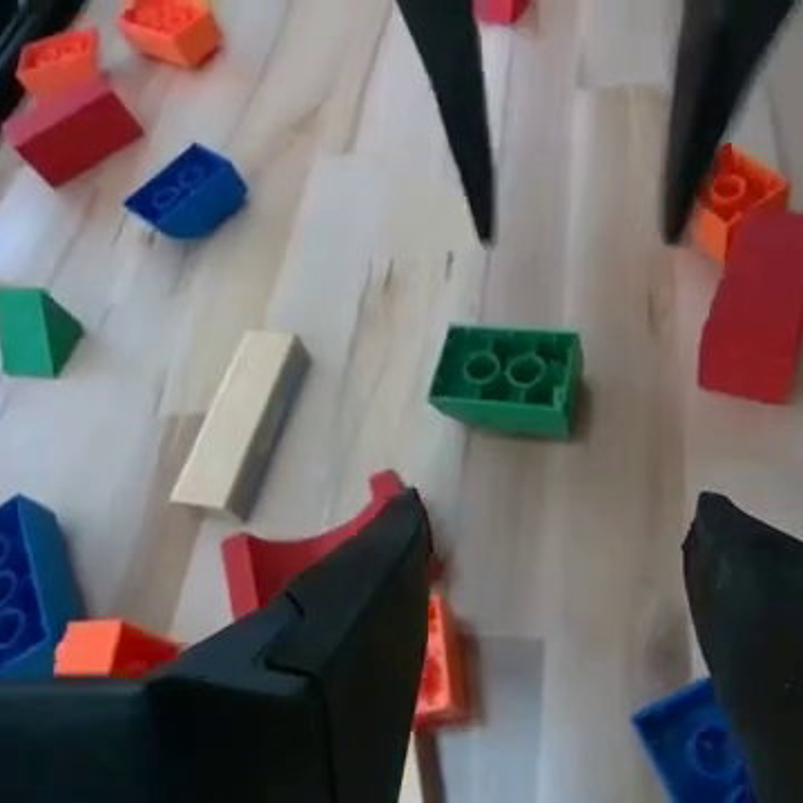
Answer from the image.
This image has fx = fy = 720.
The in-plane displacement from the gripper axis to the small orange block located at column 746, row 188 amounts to 8.5 cm right and 4.1 cm up.
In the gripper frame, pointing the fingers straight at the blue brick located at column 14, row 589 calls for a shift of 17.2 cm left and 8.6 cm down.
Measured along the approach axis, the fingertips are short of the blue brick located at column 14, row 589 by 11.1 cm.
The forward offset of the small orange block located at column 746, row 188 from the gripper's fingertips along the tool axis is 18.5 cm.
